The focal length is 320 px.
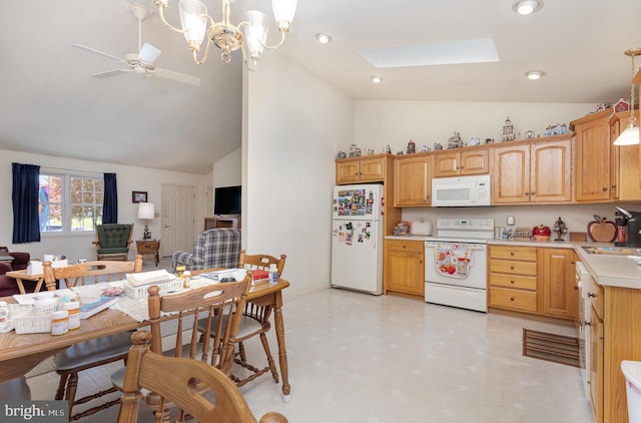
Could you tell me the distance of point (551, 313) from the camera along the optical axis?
3.34 metres

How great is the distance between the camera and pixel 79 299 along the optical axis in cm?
150

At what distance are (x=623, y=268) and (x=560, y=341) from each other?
5.33 feet

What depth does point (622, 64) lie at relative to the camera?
280cm

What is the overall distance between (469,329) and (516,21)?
2.74 meters

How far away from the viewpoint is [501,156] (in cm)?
389

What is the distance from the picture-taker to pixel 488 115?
432cm

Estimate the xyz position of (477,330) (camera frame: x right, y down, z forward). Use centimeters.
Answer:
(157, 119, 316)

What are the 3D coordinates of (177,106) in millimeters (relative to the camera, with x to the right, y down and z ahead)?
(-2376, -1742, 5266)

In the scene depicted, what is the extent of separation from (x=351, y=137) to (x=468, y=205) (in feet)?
7.29

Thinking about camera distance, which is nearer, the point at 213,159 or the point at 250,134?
the point at 250,134

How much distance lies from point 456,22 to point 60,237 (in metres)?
7.43

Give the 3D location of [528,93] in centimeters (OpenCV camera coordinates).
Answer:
(247, -140, 376)

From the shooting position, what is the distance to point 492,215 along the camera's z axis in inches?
167

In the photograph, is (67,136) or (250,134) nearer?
(250,134)

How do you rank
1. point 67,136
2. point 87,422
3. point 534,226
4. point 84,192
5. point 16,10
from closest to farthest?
point 87,422, point 16,10, point 534,226, point 67,136, point 84,192

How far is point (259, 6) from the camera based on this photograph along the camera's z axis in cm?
291

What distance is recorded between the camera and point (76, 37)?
3.53 metres

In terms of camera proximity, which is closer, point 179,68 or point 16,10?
point 16,10

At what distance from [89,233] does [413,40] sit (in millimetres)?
7043

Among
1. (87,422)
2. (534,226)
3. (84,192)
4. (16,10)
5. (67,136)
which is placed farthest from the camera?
(84,192)

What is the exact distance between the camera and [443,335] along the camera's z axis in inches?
119

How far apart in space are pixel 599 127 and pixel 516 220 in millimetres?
1348
